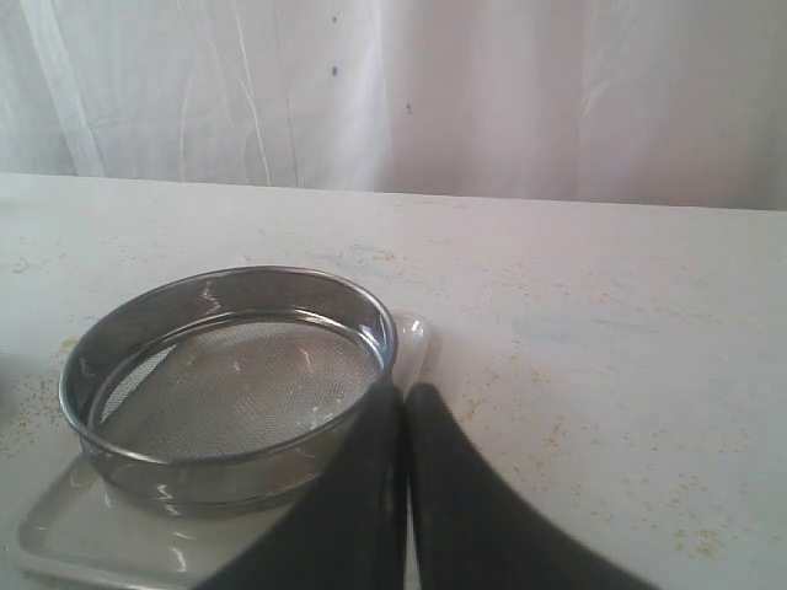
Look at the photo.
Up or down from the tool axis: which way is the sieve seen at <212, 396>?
To aim directly at the sieve seen at <212, 396>, the end effector must shift, in its own frame, down.
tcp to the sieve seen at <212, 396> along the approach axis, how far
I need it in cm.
26.6 centimeters or so.
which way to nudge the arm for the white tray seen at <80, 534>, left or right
Left, as far as I can tell.
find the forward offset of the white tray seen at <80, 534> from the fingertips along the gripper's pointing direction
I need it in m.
Around 0.161 meters to go.
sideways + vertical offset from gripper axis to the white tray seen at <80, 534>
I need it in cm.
It's 16.8 centimeters to the left and 17.5 centimeters down in the gripper's frame.
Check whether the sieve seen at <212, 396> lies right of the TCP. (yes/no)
No
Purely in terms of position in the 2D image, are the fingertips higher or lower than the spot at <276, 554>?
In the 2D image, the fingertips appear higher than the spot at <276, 554>.
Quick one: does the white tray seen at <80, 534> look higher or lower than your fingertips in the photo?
The white tray seen at <80, 534> is lower in the photo.
